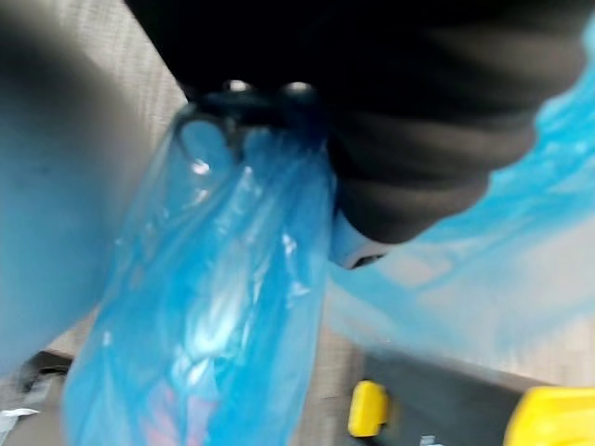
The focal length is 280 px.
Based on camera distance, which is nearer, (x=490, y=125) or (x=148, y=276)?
(x=490, y=125)

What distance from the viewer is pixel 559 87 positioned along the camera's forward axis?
0.141 feet

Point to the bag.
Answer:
[215, 317]

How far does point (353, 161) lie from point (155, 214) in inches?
2.32

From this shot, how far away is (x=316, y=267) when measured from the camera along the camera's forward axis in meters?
0.08

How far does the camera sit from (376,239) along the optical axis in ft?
0.27

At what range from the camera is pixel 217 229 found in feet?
0.26

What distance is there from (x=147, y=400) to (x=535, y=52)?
97 millimetres

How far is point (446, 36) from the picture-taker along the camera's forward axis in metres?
0.04

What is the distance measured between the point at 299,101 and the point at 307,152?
0.01 m

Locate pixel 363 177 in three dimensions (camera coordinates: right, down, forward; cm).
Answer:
(1.3, -1.3, 6.6)

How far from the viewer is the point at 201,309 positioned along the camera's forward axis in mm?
73

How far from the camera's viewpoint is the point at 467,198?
66 mm

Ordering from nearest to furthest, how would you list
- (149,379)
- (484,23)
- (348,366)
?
1. (484,23)
2. (149,379)
3. (348,366)

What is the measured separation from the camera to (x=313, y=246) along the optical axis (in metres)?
0.08

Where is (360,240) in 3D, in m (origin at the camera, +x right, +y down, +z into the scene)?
(0.017, 0.003, 0.087)

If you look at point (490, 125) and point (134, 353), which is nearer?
point (490, 125)
